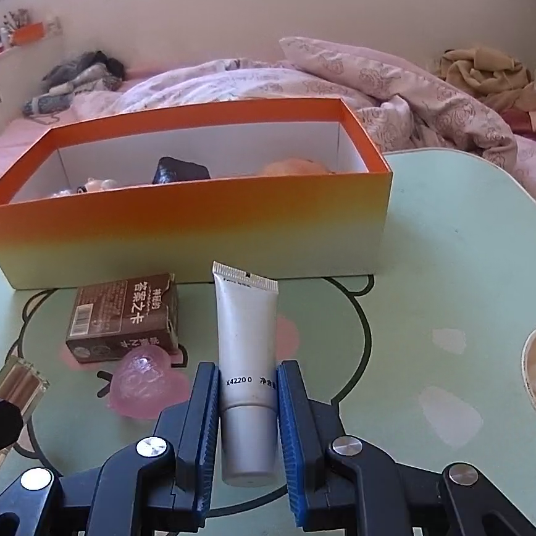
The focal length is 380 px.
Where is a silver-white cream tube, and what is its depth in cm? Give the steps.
Position in the image: (247, 363)
Edges: (219, 374), (275, 372)
Span in pixels = sqrt((275 - 219)^2 + (374 - 372)^2) = 56 px
Physical span: about 1.7 cm
Distance from the camera = focal length * physical span / span in pixels = 380 * 1.7 / 56 = 11.5 cm
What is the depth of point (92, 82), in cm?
120.8
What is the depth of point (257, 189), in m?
0.176
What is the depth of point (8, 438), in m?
0.114
